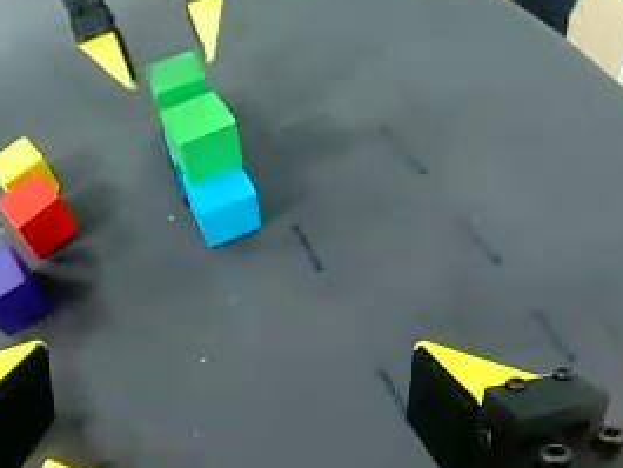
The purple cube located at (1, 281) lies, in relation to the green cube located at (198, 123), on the left side of it in the image.
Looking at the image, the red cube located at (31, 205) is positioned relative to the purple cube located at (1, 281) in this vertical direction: up.
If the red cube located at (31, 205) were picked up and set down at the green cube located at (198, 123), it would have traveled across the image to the right.
